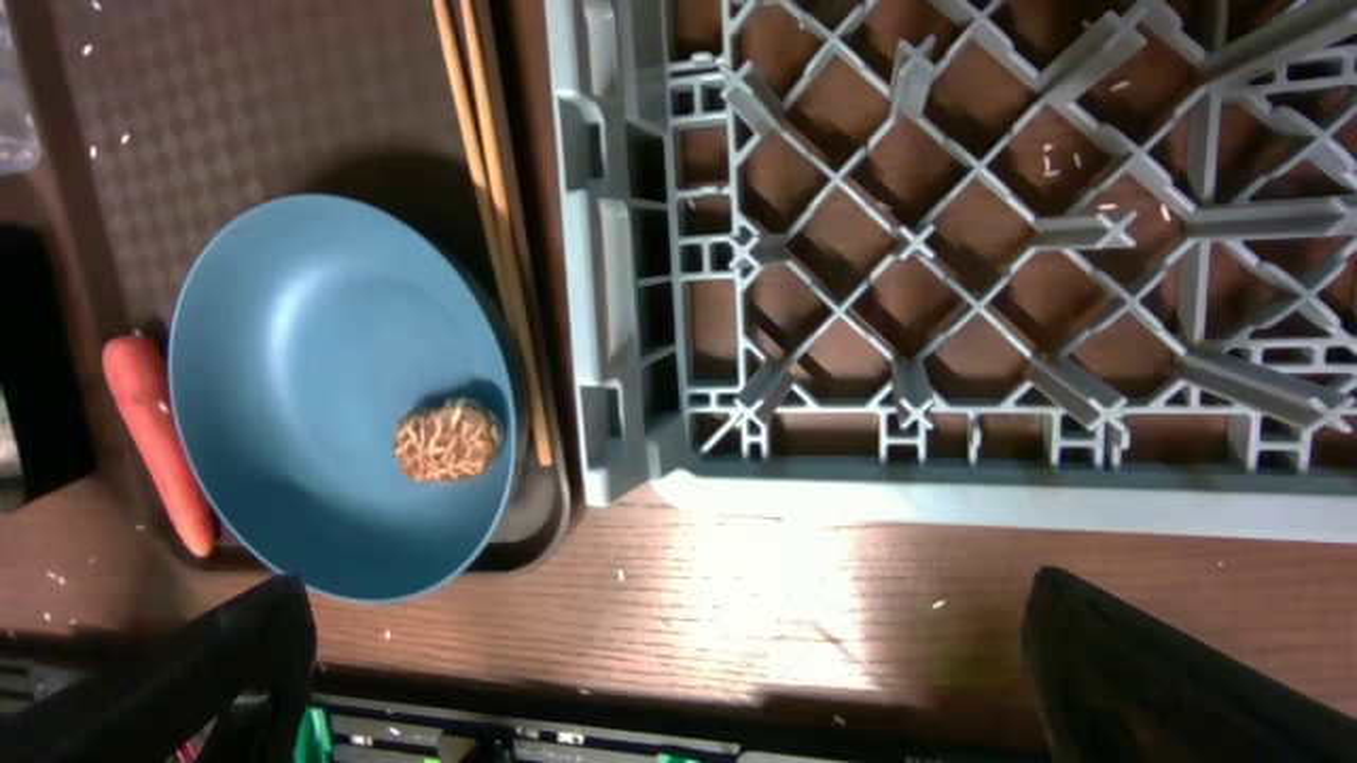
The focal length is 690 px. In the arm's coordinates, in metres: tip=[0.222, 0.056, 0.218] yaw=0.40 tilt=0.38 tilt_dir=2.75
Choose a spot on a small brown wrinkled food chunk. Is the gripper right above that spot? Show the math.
Small brown wrinkled food chunk: pixel (450, 437)
Where the gripper would land: (809, 376)
Error right in the image ~ -0.172 m
Error up in the image ~ -0.035 m
Image right, in the arm's axes = (cos(yaw), sin(yaw)) = (cos(0.40), sin(0.40)) = (0.921, 0.389)
Image up, in the arm's axes = (-sin(yaw), cos(yaw)) = (-0.389, 0.921)
Move = error right * image right + error up * image up = -0.172 * (0.921, 0.389) + (-0.035) * (-0.389, 0.921) = (-0.145, -0.099) m
Goal = tip + move = (0.222, 0.056) + (-0.145, -0.099) = (0.077, -0.043) m
Distance to move = sqrt((-0.145)**2 + (-0.099)**2) = 0.176 m
Lined up (within 0.02 m)? 0.176 >= 0.02, so no
